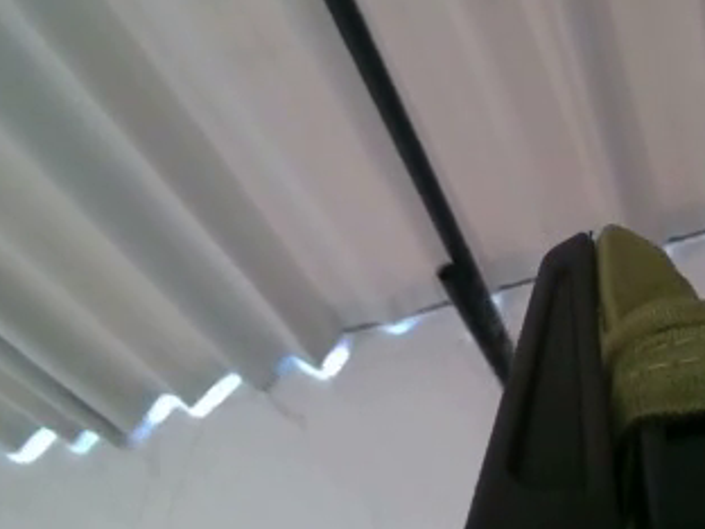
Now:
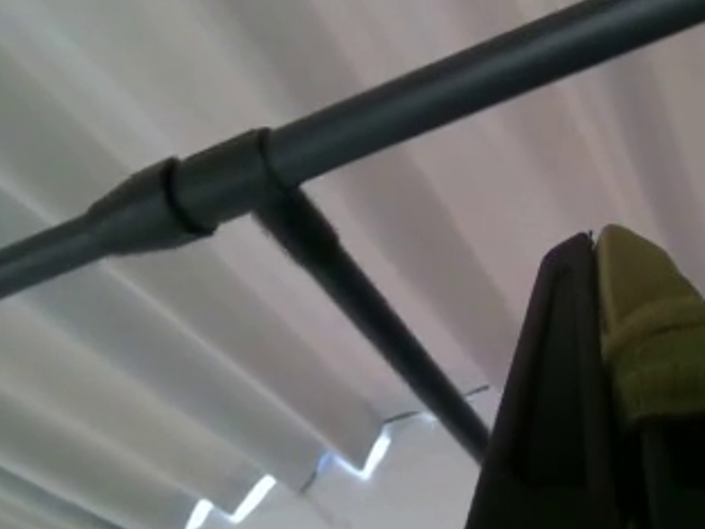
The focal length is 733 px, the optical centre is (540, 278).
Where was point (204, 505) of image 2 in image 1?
[169, 398]
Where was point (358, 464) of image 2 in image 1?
[317, 365]
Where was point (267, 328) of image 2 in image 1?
[249, 220]
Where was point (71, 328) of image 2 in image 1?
[72, 192]
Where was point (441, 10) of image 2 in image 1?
out of view
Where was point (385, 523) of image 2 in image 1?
[338, 416]
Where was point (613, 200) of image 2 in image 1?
[567, 124]
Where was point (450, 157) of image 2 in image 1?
[427, 66]
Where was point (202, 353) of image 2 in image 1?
[187, 236]
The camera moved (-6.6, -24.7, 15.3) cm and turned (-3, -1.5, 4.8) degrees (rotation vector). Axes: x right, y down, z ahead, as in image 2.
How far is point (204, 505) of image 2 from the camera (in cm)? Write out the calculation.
Same point in image 1: (169, 398)
Lens distortion: small
Corrected for the turn = (169, 398) rotated by (3, 1.5, -4.8) degrees = (205, 387)
Parallax in y = 387 − 505 = -118 px
Pixels from centre = 387 − 278 = 109 px
Depth = (focal length × move down − pixels from centre × move ahead) / parallax = (733 × (-24.7) − 109 × 15.3) / (-118) = (-18105.1 − 1667.7) / (-118) = -19772.8 / (-118) = 167.6 cm
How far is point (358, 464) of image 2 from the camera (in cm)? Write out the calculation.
Same point in image 1: (317, 365)
Lens distortion: small
Corrected for the turn = (317, 365) rotated by (3, 1.5, -4.8) degrees = (345, 343)
Parallax in y = 343 − 464 = -121 px
Pixels from centre = 343 − 278 = 65 px
Depth = (focal length × move down − pixels from centre × move ahead) / parallax = (733 × (-24.7) − 65 × 15.3) / (-121) = (-18105.1 − 994.5) / (-121) = -19099.6 / (-121) = 157.8 cm
